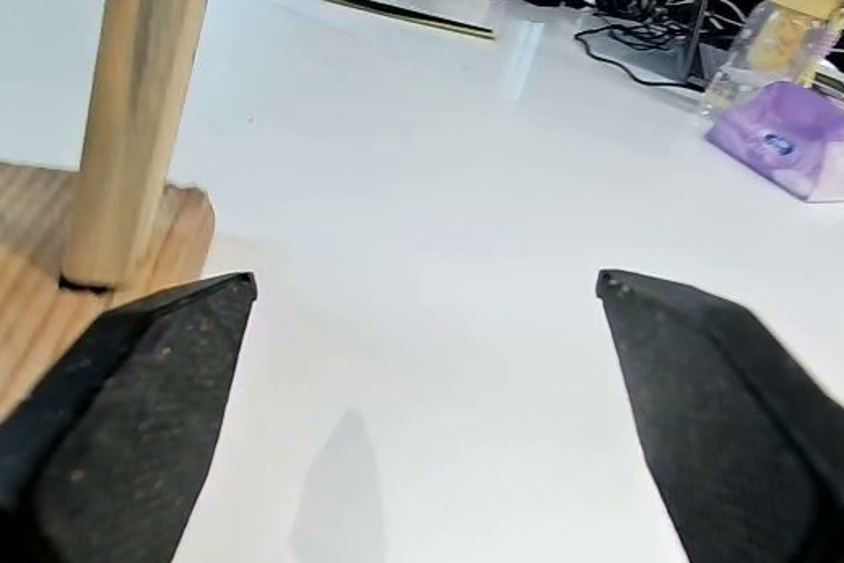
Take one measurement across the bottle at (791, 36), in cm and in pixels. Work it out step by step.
True size ≈ 8.3 cm
Opposite edges: (751, 11), (823, 56)
Apparent size = √((823 - 751)² + (56 - 11)²) = 85 px
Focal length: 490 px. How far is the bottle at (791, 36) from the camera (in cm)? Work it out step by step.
Distance = focal length · true size / apparent size = 490 · 8.3 / 85 = 47.8 cm
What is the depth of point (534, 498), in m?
0.151
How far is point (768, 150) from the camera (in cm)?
42.1
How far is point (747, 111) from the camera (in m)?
0.446
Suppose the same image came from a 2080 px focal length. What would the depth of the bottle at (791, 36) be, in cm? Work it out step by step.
Distance = focal length · true size / apparent size = 2080 · 8.3 / 85 = 203.1 cm
